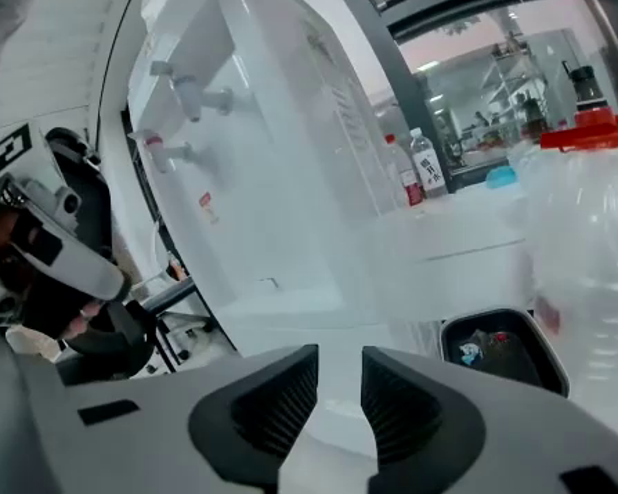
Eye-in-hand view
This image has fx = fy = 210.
[request] Compute the depth of the dispenser seen at 260,151 in camera coordinates. Use a full sentence.
[reply] The image puts the dispenser seen at 260,151 at a depth of 19.4 centimetres.
[request] Estimate how far from the lens the surface at 372,317 is. Use a full sentence.
[reply] In camera coordinates, the surface at 372,317 has a depth of 16.2 centimetres.
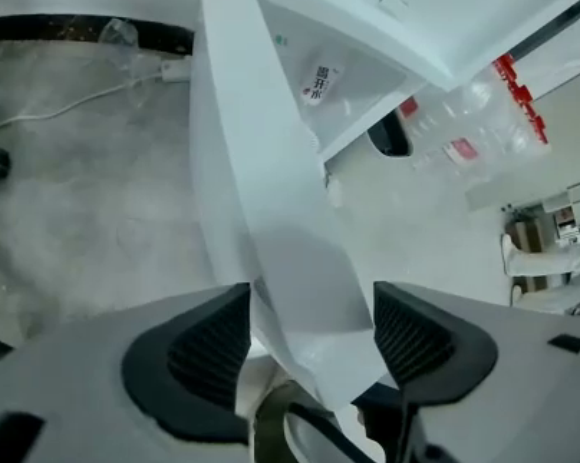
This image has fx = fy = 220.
[request] Compute the depth of the surface at 369,32 in camera coordinates. Use a full sentence.
[reply] The image puts the surface at 369,32 at a depth of 13.1 centimetres.
[request] Estimate how far from the lens the surface at 483,290 is. Use a full sentence.
[reply] In camera coordinates, the surface at 483,290 has a depth of 93.7 centimetres.
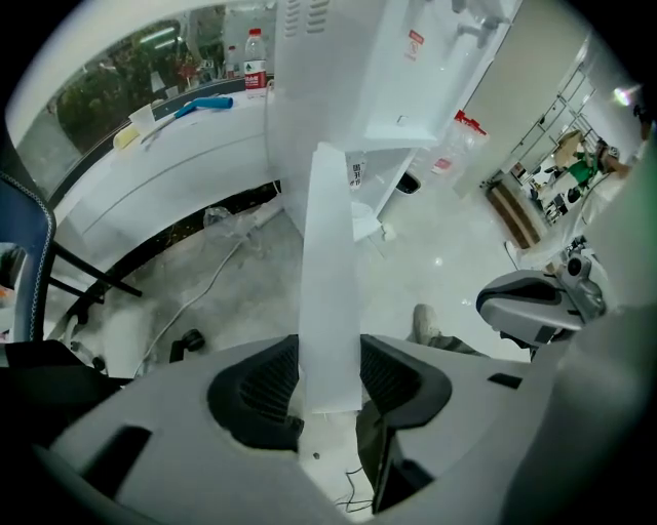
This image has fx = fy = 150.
[request] Compute the depth of the surface at 430,291 in camera coordinates. Use a full sentence.
[reply] The image puts the surface at 430,291 at a depth of 58.3 centimetres.
[request] Estimate how far from the lens the surface at 348,208 is. Use a full sentence.
[reply] In camera coordinates, the surface at 348,208 has a depth of 14.5 centimetres.
